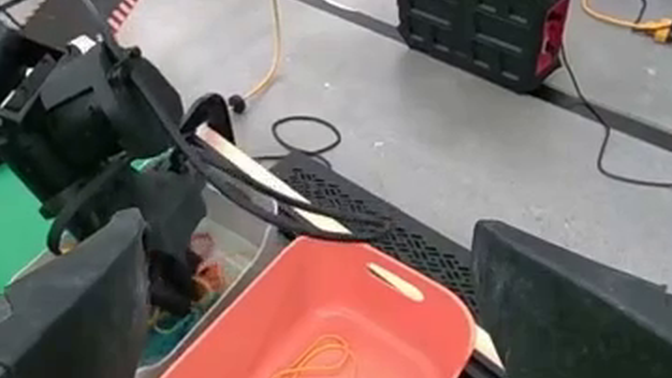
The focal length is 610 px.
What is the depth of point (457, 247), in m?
0.850
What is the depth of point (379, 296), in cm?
45.7
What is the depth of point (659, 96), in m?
1.832
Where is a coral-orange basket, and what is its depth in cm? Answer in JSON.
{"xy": [298, 341], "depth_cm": 47.5}
